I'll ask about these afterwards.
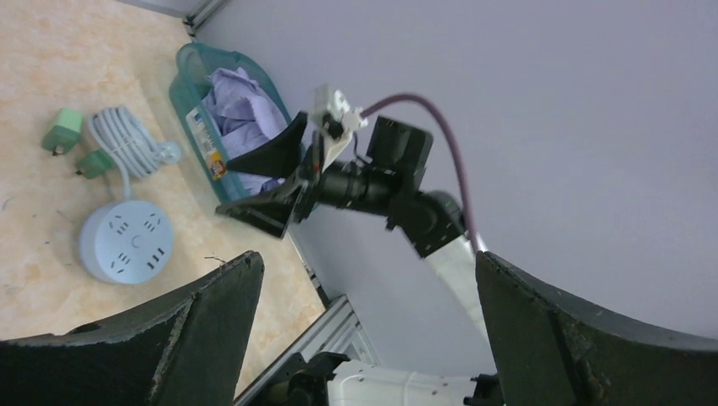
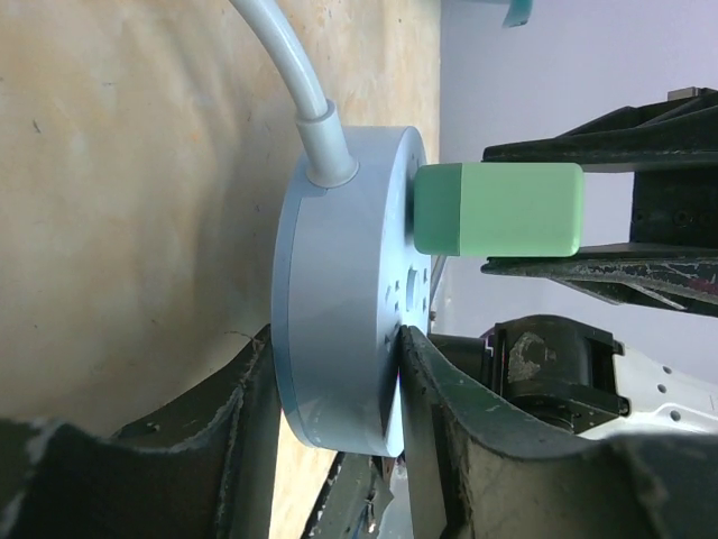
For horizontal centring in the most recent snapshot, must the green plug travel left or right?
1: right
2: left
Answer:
2
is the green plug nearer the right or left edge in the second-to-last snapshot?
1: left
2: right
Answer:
1
